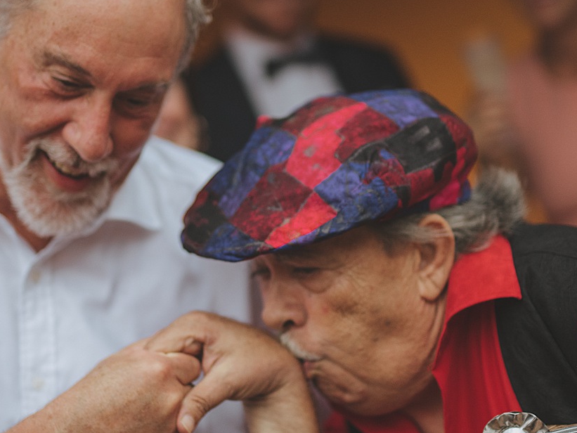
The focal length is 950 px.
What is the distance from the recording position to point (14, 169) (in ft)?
7.22

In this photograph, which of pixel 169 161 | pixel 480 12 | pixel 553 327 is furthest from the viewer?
pixel 480 12

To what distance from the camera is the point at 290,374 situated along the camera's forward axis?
210 centimetres

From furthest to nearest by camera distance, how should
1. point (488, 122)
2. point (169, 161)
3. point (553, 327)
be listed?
1. point (488, 122)
2. point (169, 161)
3. point (553, 327)

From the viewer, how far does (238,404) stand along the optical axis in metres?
2.53

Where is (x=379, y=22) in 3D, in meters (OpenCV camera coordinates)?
(0.59, -1.26, 6.24)

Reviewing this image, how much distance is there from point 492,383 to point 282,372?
17.7 inches

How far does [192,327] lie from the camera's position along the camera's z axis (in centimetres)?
206

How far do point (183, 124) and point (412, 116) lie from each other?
1.72 meters

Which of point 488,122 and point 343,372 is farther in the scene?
point 488,122

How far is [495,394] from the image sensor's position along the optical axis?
1996mm

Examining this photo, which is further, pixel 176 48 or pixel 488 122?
pixel 488 122

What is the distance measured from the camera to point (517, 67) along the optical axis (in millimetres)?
4228

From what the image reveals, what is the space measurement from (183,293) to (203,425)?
1.15 ft

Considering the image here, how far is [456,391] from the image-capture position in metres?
2.05

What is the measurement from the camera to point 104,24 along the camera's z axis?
2026 millimetres

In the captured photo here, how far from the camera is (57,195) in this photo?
7.21 ft

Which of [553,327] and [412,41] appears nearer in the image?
[553,327]

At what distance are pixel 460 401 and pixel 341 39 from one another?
2894 millimetres

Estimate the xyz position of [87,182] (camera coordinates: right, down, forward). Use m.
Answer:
(-0.47, -0.08, 2.21)

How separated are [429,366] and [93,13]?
41.5 inches

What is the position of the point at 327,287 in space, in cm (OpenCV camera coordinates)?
(8, 15, 205)

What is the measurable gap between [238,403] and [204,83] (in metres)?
2.02
